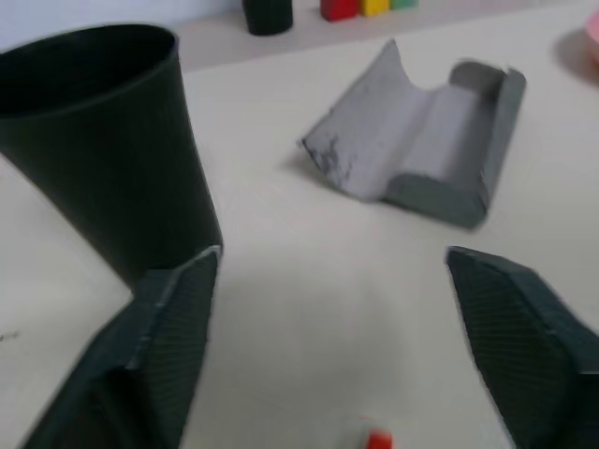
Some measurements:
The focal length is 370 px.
Does the spot at x=454, y=122 sit beyond the 10 cm mark from the camera?
yes
Could you estimate how far the spot at x=542, y=300 is from the camera in centimetres? Answer in a sentence.
In this image, the depth of the spot at x=542, y=300 is roughly 6.8 cm.
Compare the depth of the spot at x=445, y=110 and the spot at x=207, y=282. Which is farther? Answer in a sentence.
Of the spot at x=445, y=110 and the spot at x=207, y=282, the one sitting further away is the spot at x=445, y=110.
Range to the spot at x=334, y=170 in centimetres? Answer in a sentence.
The depth of the spot at x=334, y=170 is 24.6 cm.
What's the distance from my viewpoint to the spot at x=333, y=267 in centimetres? Answer in a sentence.
From where the picture was taken, the spot at x=333, y=267 is about 19.5 cm away.
Tell me the distance from the viewpoint to the spot at x=564, y=311. In centimetres, please. Answer in a sentence.
Relative to the camera, the spot at x=564, y=311 sits at a depth of 6.5 cm.
Could you work out the distance between the spot at x=542, y=300 and the spot at x=333, y=267 in centimetres? Answer in a sentence.
Measured point to point, the spot at x=542, y=300 and the spot at x=333, y=267 are 13.0 cm apart.
